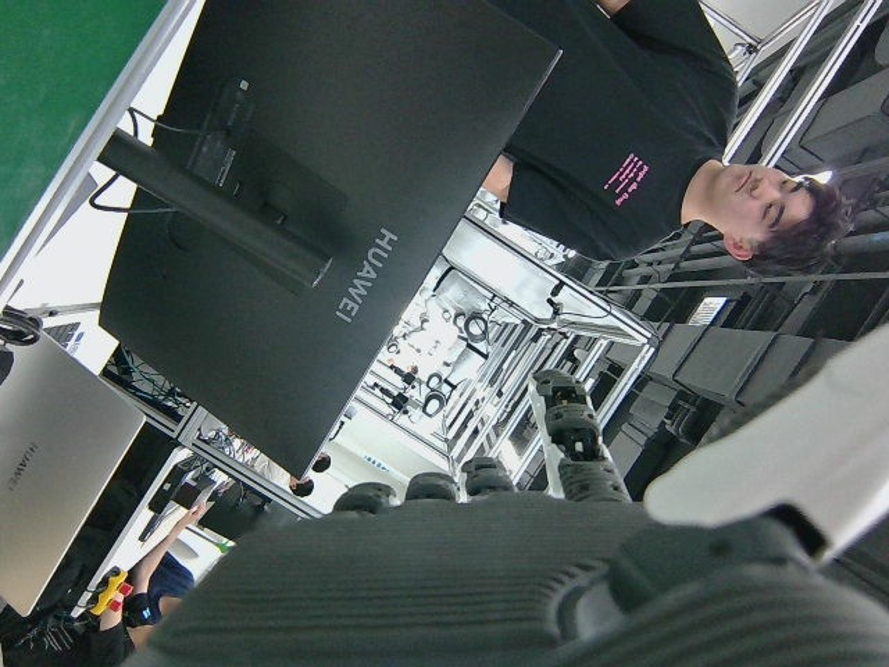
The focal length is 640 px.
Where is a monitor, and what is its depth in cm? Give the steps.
Location: (356, 118)
Opposite edges: (168, 103), (431, 263)
Size in pixels = √((431 − 168)² + (263 − 103)²) = 308 px
Actual size ≈ 30.7 cm
Distance from the camera = focal length × actual size ÷ size in pixels = 640 × 30.7 ÷ 308 = 63.8 cm
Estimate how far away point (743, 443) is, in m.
0.080
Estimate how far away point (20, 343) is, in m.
0.684
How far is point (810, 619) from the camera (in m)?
0.061
